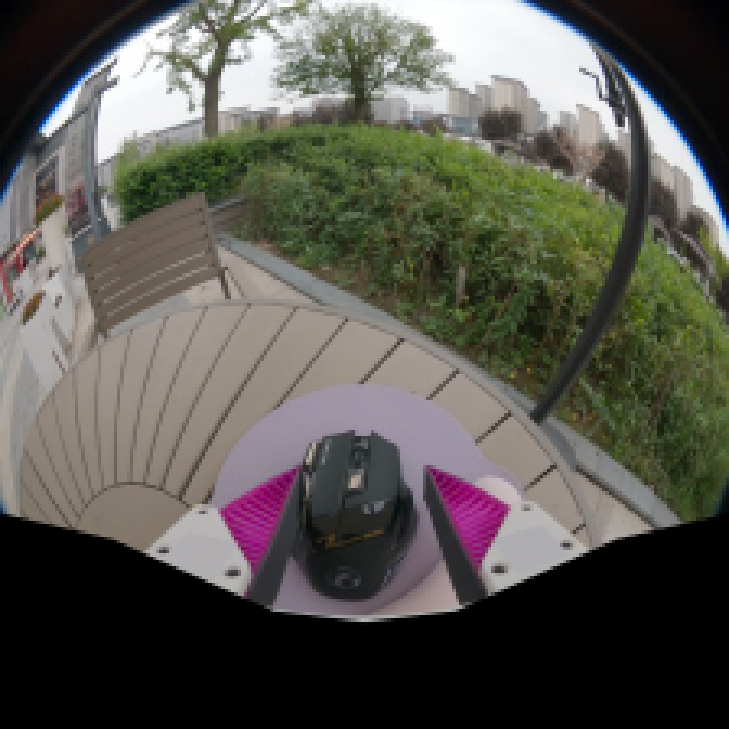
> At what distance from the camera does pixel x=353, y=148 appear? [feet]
About 6.9 feet
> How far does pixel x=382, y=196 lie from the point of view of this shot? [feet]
About 5.2 feet
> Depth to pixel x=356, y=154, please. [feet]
About 6.8 feet
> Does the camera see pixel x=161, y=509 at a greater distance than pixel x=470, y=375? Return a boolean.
False
